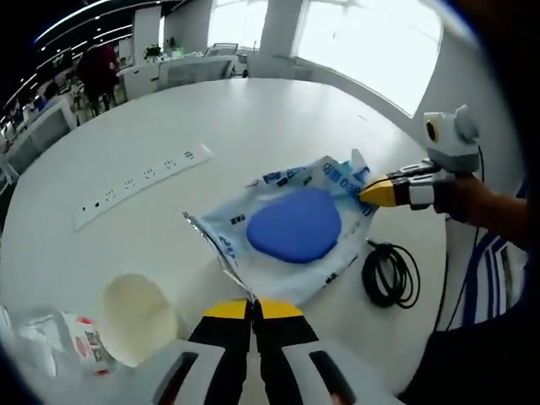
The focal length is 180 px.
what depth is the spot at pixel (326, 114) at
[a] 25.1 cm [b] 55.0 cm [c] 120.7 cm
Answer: b
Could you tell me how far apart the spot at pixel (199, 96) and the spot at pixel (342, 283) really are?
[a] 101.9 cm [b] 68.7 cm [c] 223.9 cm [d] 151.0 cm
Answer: b
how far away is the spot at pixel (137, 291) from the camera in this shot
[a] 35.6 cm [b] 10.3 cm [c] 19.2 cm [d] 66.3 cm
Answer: b
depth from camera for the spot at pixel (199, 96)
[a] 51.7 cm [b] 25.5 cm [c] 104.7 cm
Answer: a
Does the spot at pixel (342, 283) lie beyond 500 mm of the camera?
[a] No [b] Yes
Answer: a
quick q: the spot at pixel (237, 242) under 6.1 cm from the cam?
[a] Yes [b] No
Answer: b
